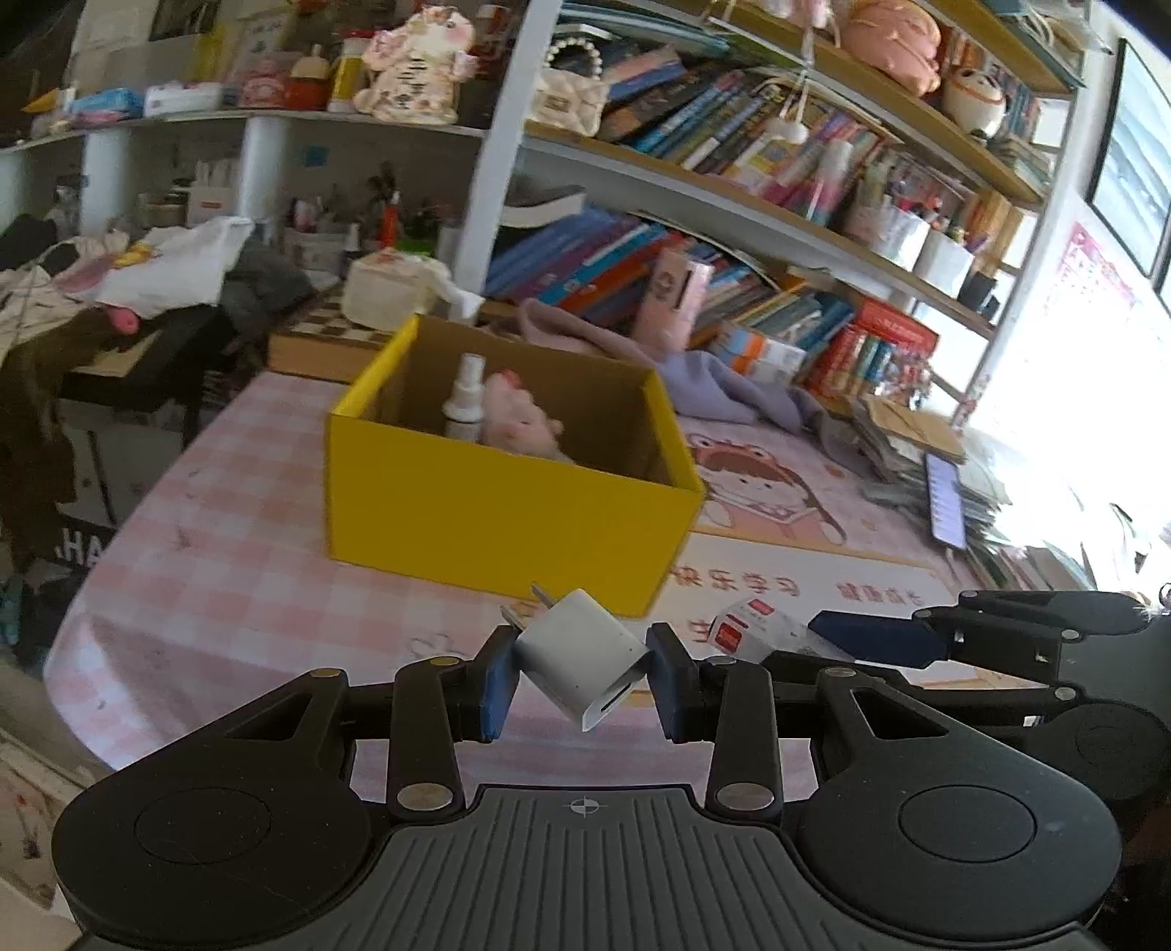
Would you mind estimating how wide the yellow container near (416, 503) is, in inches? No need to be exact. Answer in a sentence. The estimated width of the yellow container near (416, 503) is 9 inches.
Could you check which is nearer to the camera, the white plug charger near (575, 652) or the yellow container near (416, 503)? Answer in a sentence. The nearer to the camera, of the white plug charger near (575, 652) and the yellow container near (416, 503), is the white plug charger.
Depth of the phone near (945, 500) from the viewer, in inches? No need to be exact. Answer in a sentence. The phone near (945, 500) lies at roughly 27 inches from the camera.
